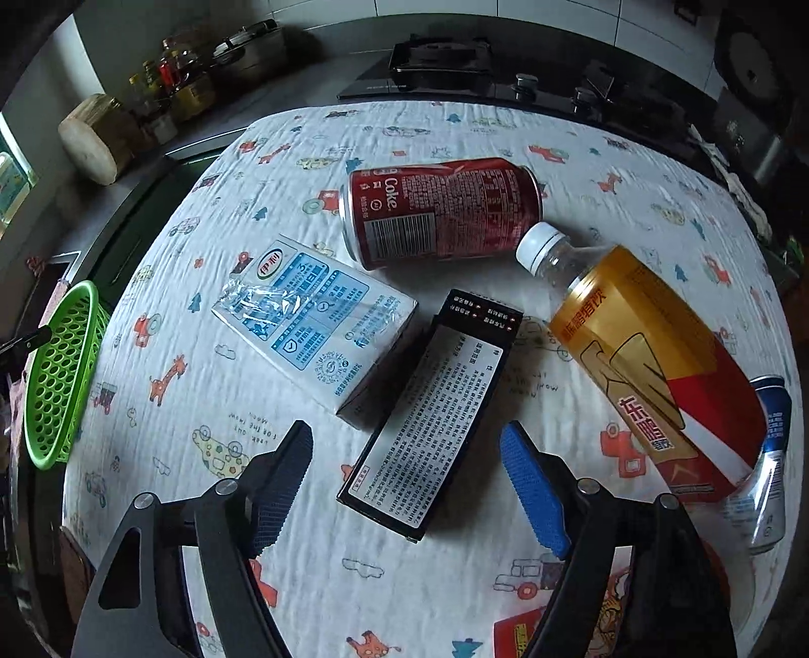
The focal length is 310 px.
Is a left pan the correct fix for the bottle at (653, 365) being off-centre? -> No
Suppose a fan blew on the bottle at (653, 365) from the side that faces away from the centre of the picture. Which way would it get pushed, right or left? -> Left
